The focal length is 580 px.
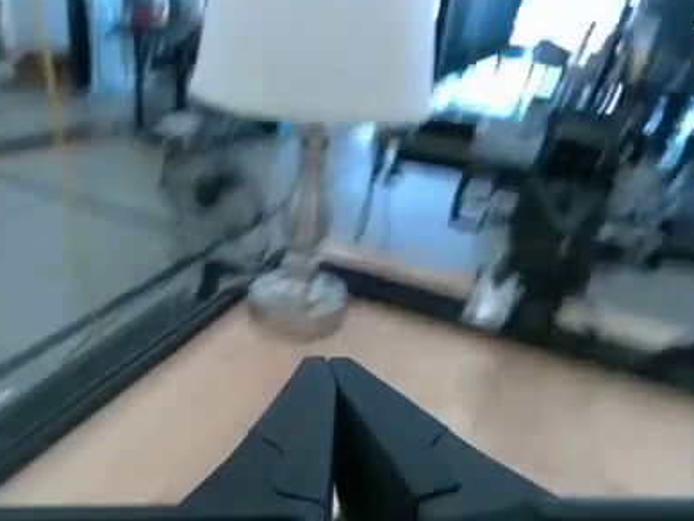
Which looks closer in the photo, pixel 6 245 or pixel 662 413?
pixel 662 413

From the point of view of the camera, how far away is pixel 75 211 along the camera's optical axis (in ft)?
10.56

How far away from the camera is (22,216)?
10.091ft

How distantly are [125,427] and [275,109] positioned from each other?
1.157 feet

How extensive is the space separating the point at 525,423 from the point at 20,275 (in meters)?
2.48

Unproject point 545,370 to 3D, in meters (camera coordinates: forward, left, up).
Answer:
(0.755, -0.242, -0.137)

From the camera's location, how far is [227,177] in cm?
316.4

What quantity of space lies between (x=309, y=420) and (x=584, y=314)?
2.714ft

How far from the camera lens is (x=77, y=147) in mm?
4328

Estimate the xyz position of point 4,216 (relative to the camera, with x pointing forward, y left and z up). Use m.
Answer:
(3.049, 1.940, 0.252)

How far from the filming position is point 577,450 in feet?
2.04

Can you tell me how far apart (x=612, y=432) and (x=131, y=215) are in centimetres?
308.6

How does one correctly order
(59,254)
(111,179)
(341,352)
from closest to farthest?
(341,352), (59,254), (111,179)

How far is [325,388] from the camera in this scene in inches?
3.52

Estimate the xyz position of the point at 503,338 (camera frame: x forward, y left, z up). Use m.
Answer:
(0.809, -0.207, -0.105)

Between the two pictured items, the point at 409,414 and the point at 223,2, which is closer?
the point at 409,414

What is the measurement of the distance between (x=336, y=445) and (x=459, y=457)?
22 millimetres

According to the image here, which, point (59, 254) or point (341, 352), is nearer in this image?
point (341, 352)

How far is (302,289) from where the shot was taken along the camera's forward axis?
772 millimetres

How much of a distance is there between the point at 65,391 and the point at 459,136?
0.90 metres

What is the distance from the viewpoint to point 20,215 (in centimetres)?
309.9

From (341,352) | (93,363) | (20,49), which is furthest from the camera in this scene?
(20,49)

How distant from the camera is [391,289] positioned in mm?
873
